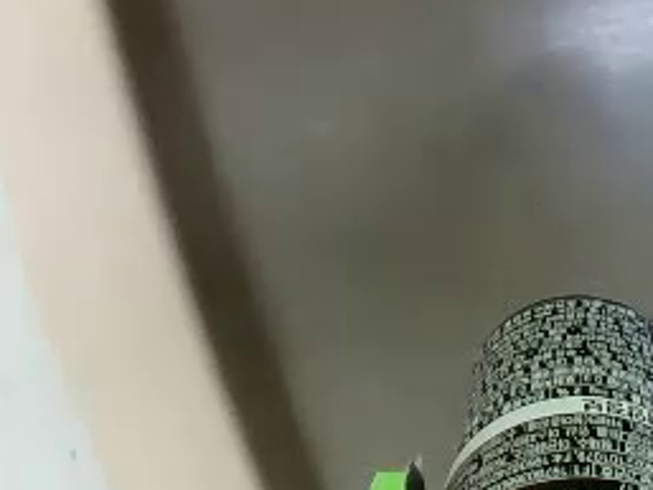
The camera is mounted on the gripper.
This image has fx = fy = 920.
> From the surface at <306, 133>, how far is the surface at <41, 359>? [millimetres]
172 millimetres
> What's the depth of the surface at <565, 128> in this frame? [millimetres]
336 millimetres
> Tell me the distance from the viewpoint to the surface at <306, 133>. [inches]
14.2 inches
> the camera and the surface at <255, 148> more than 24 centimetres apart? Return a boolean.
true
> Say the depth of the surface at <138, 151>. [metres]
0.381 metres
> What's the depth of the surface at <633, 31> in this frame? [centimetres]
32.1 centimetres
